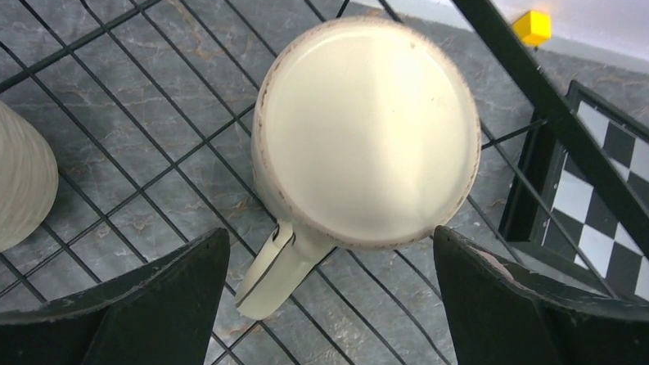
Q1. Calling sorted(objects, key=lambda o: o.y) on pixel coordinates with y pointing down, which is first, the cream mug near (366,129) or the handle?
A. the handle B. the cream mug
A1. B.

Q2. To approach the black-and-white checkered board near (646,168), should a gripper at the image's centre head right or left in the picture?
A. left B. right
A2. B.

